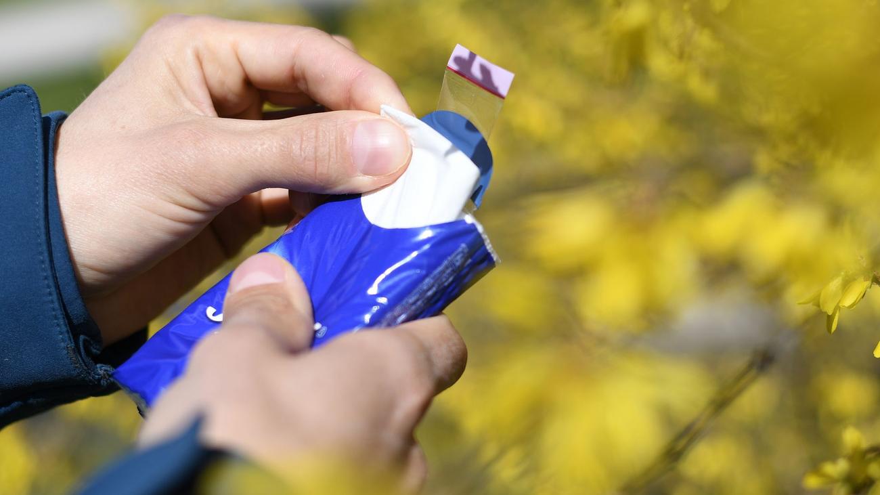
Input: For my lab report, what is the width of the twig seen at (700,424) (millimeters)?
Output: About 5 mm.
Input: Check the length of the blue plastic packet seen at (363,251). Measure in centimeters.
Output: I'd put the blue plastic packet seen at (363,251) at 10.9 cm.
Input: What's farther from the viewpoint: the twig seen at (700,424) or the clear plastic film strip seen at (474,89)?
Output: That's the twig.
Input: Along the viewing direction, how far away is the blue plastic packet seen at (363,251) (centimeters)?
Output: Roughly 21.0 cm from the viewpoint.
